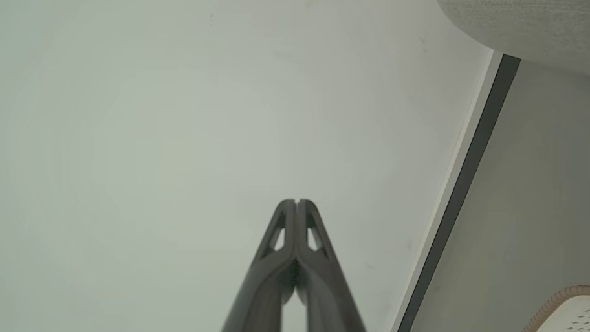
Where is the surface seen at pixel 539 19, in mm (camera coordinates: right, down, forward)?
(176, -106, 225)

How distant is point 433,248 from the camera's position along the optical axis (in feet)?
2.74

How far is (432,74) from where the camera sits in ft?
2.11

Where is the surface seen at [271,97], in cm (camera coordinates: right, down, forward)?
(-4.8, -13.7, 64.5)

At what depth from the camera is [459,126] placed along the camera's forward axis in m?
0.69

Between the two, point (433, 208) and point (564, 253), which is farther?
point (433, 208)

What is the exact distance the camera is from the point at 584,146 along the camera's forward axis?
487 mm

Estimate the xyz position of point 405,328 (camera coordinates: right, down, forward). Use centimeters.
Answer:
(35.4, 52.3, 97.5)

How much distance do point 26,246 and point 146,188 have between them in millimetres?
369

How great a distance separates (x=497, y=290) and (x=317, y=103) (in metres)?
0.55

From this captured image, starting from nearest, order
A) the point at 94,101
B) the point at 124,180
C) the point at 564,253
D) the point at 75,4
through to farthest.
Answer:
the point at 564,253, the point at 75,4, the point at 94,101, the point at 124,180

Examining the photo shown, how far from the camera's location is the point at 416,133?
69.6cm

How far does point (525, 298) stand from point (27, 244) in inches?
44.35

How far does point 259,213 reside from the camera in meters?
0.76

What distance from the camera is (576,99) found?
0.51 meters

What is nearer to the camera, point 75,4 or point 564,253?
point 564,253

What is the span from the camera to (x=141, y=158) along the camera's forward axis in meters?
0.69

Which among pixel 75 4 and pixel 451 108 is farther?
pixel 451 108

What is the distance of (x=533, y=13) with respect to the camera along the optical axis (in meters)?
0.23

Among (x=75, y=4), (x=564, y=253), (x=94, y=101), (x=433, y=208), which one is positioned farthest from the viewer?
(x=433, y=208)

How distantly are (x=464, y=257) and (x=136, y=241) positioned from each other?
2.682 ft

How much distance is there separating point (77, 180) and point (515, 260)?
94.0 centimetres

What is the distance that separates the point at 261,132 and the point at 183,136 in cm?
16.3
